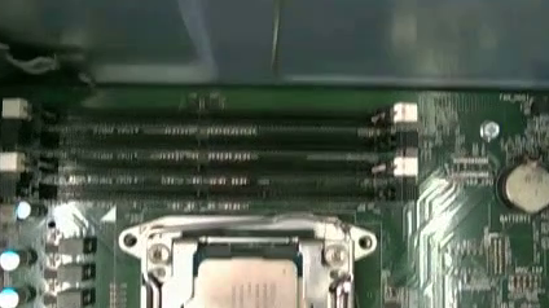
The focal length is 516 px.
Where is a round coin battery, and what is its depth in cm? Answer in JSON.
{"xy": [527, 188], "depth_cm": 20.5}
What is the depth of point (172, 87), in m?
0.210
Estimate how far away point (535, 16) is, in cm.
14.3
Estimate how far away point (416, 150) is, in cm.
19.4
